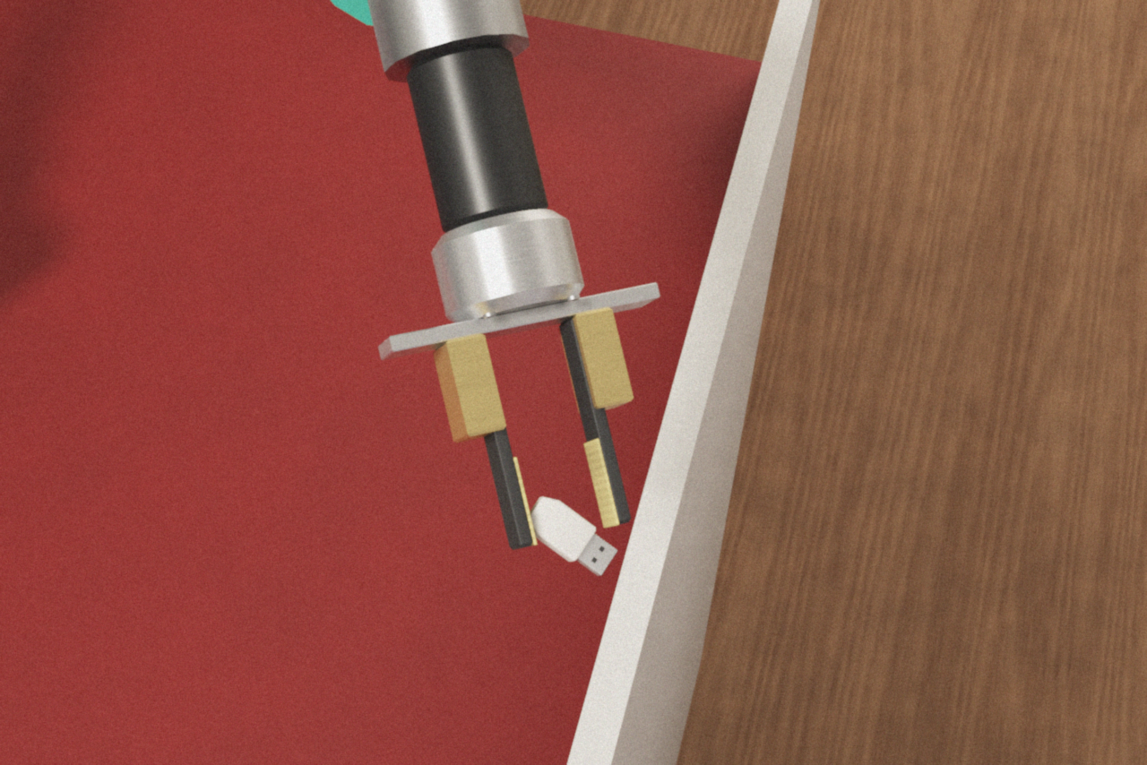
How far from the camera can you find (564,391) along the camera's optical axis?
1243 mm

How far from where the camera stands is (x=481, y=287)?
0.742m

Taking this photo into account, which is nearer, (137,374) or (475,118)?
(475,118)

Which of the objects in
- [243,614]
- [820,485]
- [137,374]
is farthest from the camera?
[820,485]

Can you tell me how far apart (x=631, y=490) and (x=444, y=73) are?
19.28 inches

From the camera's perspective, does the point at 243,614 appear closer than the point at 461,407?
No

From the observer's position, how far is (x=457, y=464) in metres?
1.205

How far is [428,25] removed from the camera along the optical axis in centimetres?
74.6

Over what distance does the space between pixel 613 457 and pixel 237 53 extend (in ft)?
2.473

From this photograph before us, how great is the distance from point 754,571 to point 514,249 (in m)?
1.521

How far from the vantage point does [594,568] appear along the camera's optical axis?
29.87 inches

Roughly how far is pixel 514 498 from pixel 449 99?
15.4cm

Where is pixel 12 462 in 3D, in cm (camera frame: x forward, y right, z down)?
(119.4, -34.1, 4.9)

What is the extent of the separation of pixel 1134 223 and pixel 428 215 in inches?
58.86

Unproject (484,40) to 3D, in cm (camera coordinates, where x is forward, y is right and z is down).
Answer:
(75.6, -3.4, -13.1)

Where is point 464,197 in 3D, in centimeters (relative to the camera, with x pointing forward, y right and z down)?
(75.1, -4.2, -7.1)

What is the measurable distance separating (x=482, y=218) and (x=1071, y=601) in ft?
5.280

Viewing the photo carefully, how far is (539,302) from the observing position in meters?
0.746

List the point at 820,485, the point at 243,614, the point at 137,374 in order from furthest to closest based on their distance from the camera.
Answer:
the point at 820,485 > the point at 137,374 > the point at 243,614

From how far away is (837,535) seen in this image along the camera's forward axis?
2.255 metres

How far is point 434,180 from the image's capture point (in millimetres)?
762

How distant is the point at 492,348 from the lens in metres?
1.261

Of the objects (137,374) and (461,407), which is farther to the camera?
(137,374)
